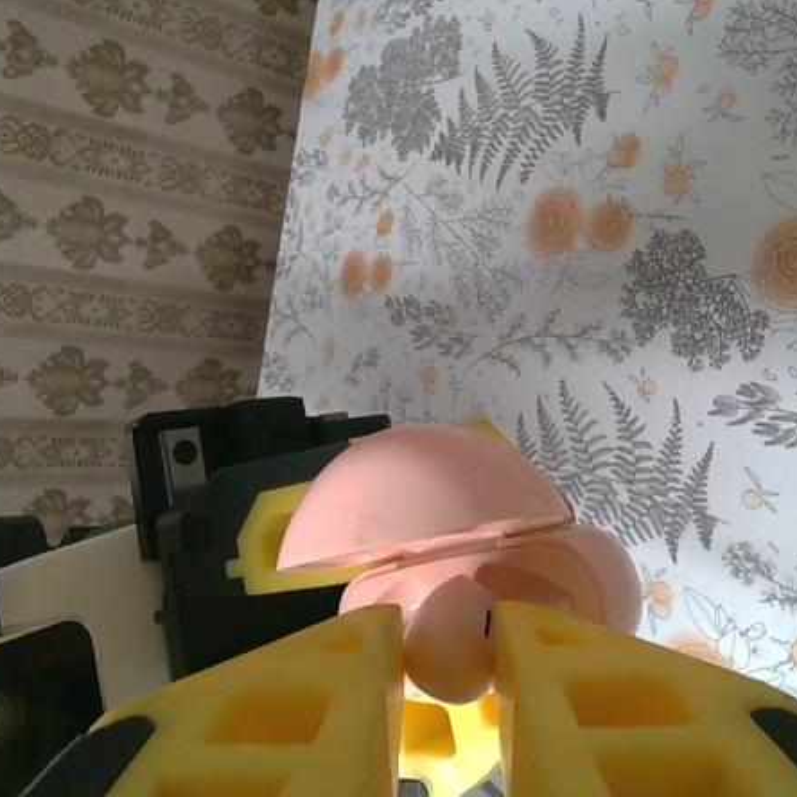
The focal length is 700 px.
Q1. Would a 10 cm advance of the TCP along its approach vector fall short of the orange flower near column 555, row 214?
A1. yes

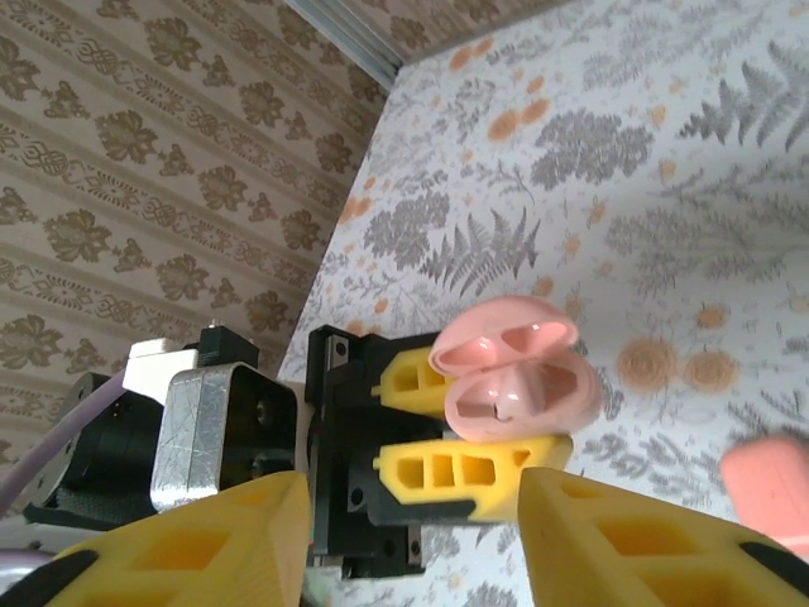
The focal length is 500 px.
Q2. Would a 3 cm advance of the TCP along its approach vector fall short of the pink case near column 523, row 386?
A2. yes

